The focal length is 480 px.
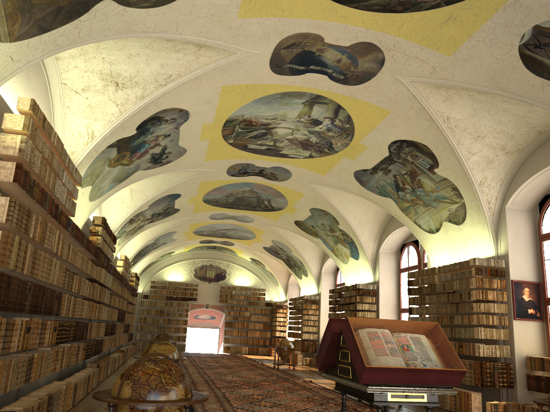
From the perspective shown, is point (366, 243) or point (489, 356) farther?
point (366, 243)

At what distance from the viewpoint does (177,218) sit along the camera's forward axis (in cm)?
2351

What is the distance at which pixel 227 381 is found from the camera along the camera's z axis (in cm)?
1616

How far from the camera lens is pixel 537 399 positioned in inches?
272

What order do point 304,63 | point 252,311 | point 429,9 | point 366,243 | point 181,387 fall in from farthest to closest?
point 252,311, point 366,243, point 304,63, point 429,9, point 181,387

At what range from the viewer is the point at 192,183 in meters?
18.3

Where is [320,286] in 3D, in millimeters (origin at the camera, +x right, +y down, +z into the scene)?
(2643, 4105, 27413)

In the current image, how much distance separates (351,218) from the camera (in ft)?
63.7

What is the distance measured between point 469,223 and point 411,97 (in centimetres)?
441

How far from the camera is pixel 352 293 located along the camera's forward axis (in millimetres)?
20261

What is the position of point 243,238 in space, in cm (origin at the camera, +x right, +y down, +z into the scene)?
(-204, 150, 3039)

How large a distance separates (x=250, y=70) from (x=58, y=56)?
12.7 feet

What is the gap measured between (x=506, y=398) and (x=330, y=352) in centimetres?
769

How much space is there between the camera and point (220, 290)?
3524 centimetres

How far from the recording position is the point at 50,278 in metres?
8.68

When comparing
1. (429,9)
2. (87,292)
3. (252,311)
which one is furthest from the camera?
(252,311)

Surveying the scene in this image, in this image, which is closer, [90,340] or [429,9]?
[429,9]

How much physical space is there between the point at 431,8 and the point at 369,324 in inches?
228

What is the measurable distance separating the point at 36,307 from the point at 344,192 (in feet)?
40.6

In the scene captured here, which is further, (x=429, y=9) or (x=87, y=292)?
(x=87, y=292)

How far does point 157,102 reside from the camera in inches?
419

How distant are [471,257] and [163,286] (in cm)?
2507

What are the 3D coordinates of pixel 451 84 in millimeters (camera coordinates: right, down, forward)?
(3758, -2785, 10112)
